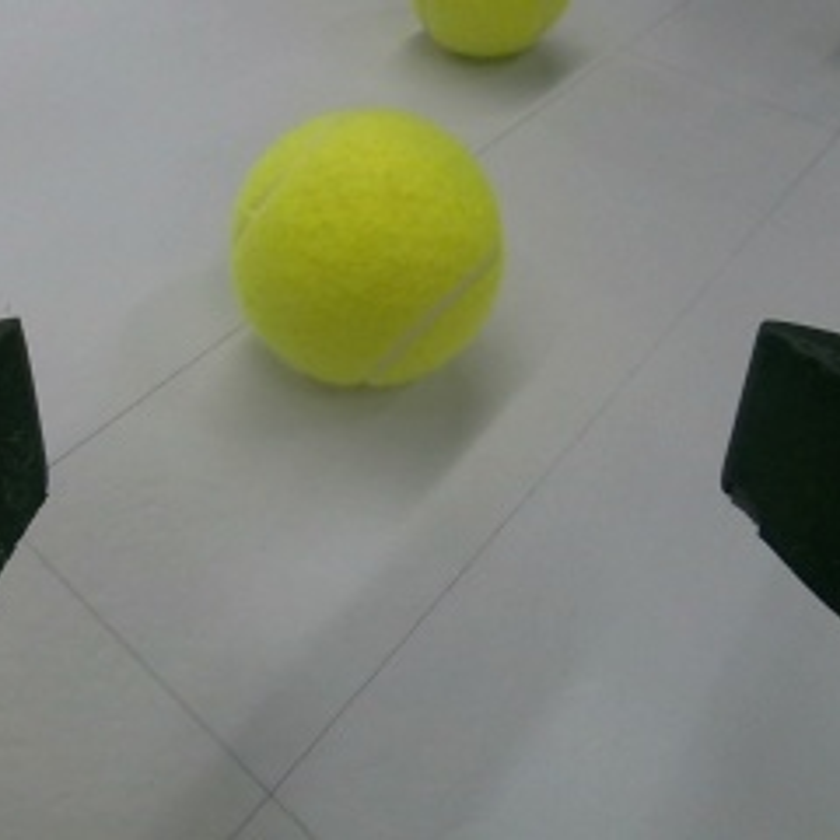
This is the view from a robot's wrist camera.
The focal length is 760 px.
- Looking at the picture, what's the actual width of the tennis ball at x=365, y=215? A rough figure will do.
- approximately 6 centimetres
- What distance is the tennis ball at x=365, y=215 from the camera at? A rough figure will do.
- approximately 16 centimetres
